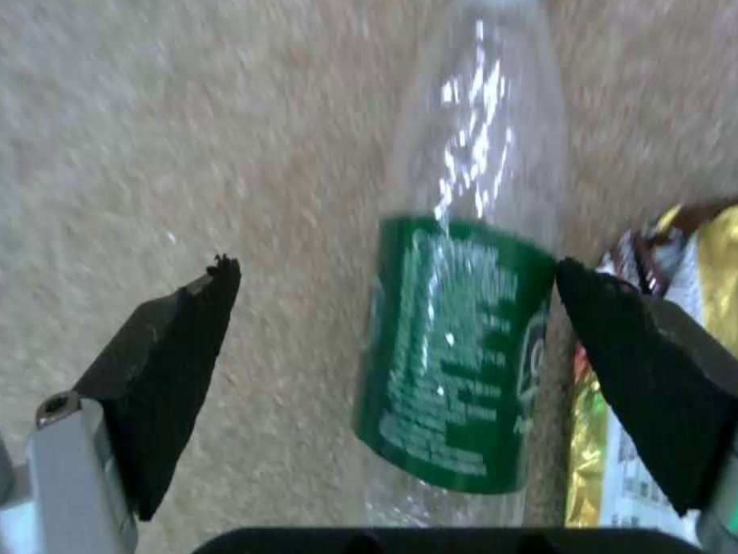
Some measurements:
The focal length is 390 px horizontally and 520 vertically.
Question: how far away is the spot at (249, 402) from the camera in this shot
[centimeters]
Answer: The camera is separated from the spot at (249, 402) by 17.6 cm.

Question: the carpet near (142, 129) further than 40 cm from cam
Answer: No.

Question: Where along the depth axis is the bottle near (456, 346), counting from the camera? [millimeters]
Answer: The estimated depth of the bottle near (456, 346) from the camera is 104 mm.

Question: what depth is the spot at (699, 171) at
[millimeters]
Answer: The spot at (699, 171) appears at a camera distance of 149 mm.

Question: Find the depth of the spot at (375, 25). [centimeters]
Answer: In this image, the depth of the spot at (375, 25) is roughly 16.7 cm.

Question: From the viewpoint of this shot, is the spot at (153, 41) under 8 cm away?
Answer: No.

